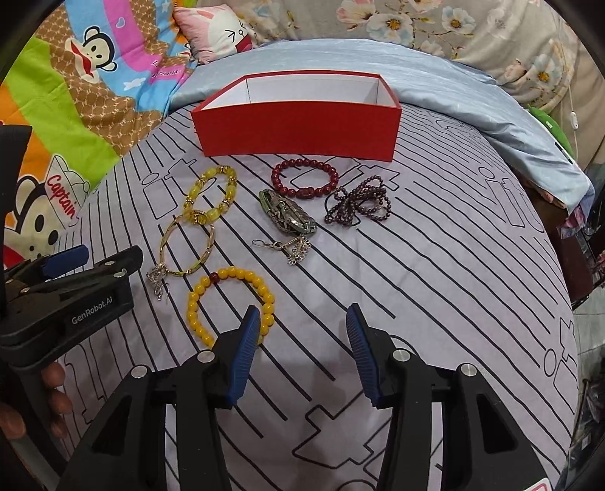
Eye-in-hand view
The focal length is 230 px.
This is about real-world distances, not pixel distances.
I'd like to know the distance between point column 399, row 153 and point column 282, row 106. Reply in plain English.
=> ~143 millimetres
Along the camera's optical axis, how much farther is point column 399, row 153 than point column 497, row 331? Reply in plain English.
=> About 119 millimetres.
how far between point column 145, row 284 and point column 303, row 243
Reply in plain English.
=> Around 137 millimetres, point to point.
